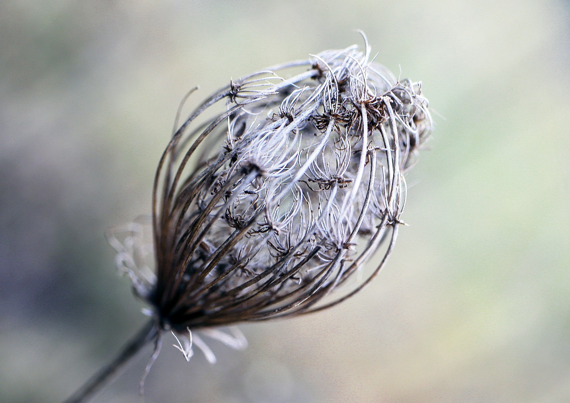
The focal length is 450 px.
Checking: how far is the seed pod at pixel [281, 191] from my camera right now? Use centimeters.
Approximately 6.0 cm
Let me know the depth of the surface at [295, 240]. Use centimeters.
Approximately 6.1 cm
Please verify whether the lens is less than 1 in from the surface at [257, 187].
No
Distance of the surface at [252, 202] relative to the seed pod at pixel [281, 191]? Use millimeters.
Approximately 4 mm
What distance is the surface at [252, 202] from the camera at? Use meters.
Approximately 0.060 m
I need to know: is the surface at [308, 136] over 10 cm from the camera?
No
